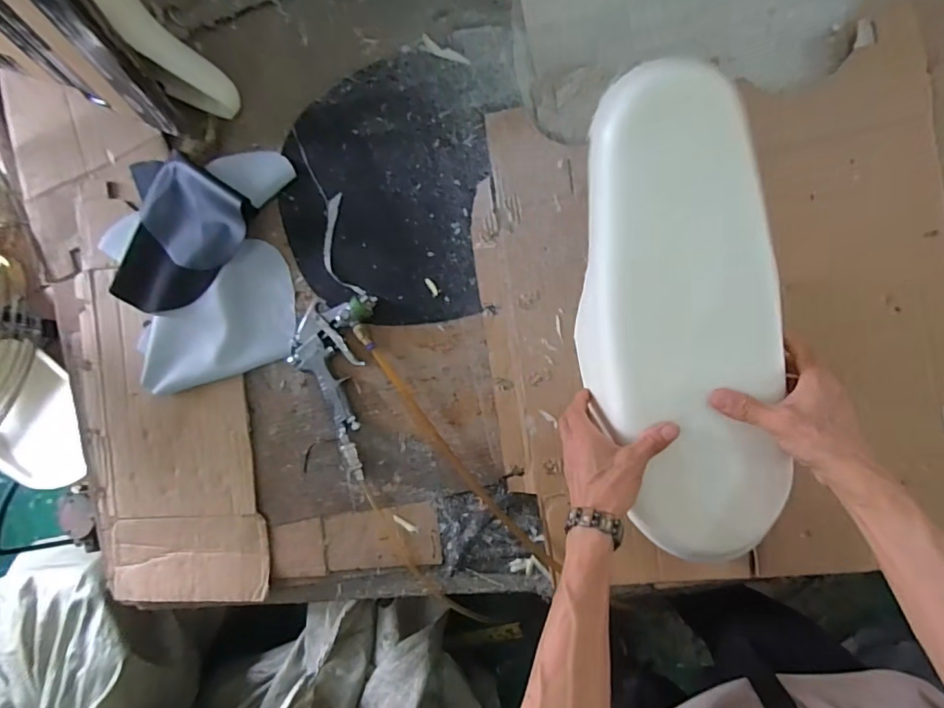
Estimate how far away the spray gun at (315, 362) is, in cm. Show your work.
Opposite edges: (363, 294), (353, 480)
True size ~ 24.7 cm
Apparent size = sqrt((363 - 353)**2 + (480 - 294)**2) = 186 px
Focal length ~ 510 px
Depth = focal length * true size / apparent size = 510 * 24.7 / 186 = 67.7 cm
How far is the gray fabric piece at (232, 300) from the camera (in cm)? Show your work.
Opposite edges: (176, 157), (176, 394)
True size ~ 31.8 cm
Apparent size = 394 - 157 = 237 px
Depth = focal length * true size / apparent size = 510 * 31.8 / 237 = 68.4 cm
